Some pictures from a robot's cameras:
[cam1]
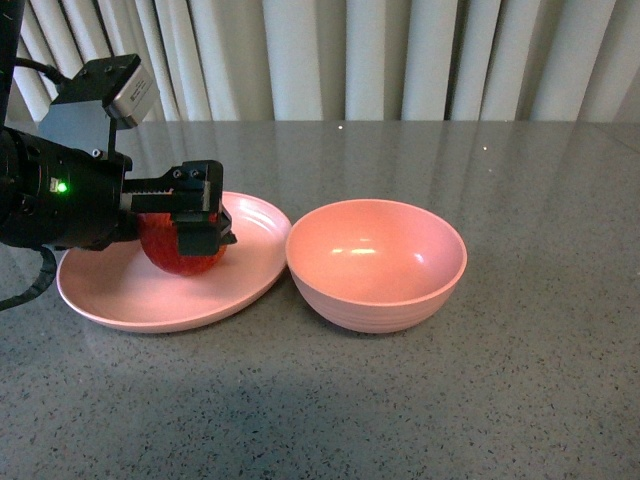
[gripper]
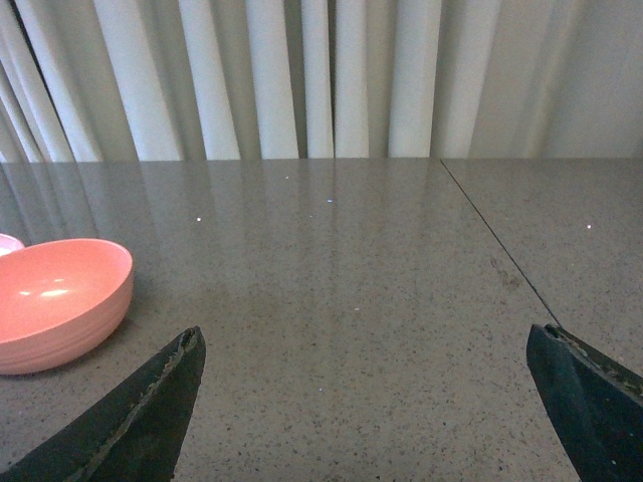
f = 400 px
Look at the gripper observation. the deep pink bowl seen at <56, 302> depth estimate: 35.0 cm
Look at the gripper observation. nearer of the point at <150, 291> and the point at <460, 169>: the point at <150, 291>
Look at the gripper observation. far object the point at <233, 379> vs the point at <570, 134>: the point at <570, 134>
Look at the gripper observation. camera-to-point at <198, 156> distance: 74.0 cm
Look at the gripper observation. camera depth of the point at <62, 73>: 64.7 cm
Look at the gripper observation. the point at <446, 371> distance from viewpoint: 29.0 cm
